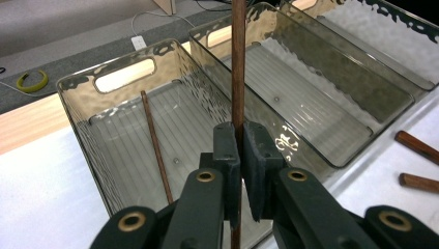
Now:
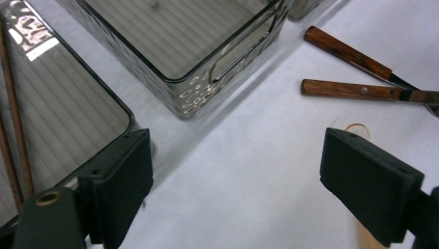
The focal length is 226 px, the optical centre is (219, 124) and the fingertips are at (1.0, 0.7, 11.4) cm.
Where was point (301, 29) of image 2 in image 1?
[391, 131]
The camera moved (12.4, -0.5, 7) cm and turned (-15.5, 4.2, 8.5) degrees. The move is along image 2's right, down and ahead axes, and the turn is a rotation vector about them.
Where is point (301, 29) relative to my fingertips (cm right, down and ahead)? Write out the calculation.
Match in image 1: (391, 131)
Lens distortion: small
Without the rotation = (391, 131) rotated by (15.5, -4.2, -8.5) degrees = (367, 46)
Shift in x = 367 - 301 = 66 px
Pixels from centre = 367 - 219 = 148 px
Depth = (focal length × move right - pixels from centre × move ahead) / shift = (226 × 12.4 - 148 × 7) / 66 = (2802.4 - 1036) / 66 = 1766.4 / 66 = 26.8 cm
Right of the camera ≈ 9.8 cm
Down from the camera ≈ -11.4 cm
From the fingertips = (right, down, depth) - fingertips = (9.8, -11.4, 26.8) - (1.0, 0.7, 11.4) = (8.8, -12.1, 15.4) cm
Between the fingers? no
